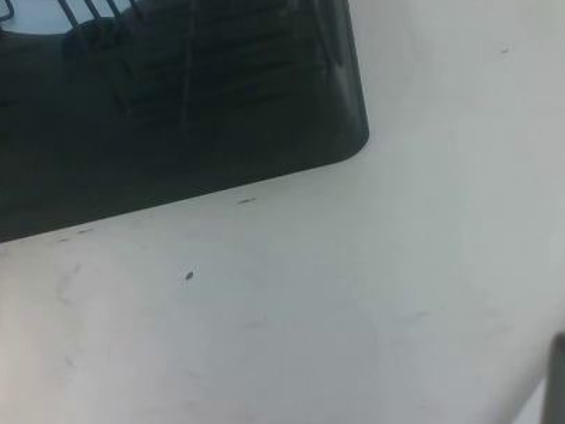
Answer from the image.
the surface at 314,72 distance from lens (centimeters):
38
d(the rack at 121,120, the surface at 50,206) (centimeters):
5
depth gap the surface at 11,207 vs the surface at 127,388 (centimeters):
8
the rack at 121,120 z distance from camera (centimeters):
41
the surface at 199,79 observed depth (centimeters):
42
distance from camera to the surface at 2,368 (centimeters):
35
